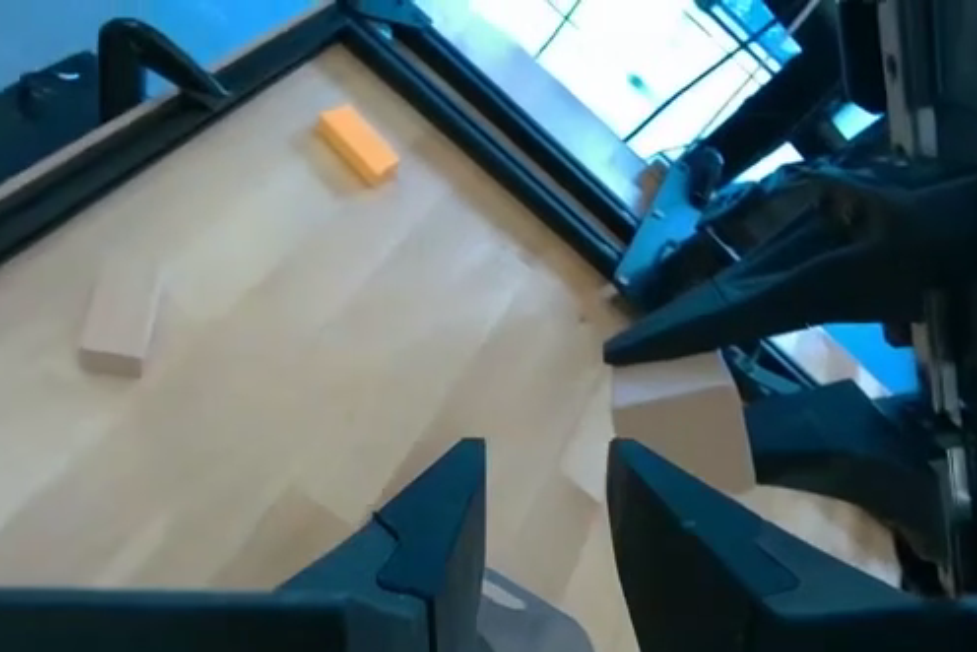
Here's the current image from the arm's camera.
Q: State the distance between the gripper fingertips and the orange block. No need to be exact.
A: 427 millimetres
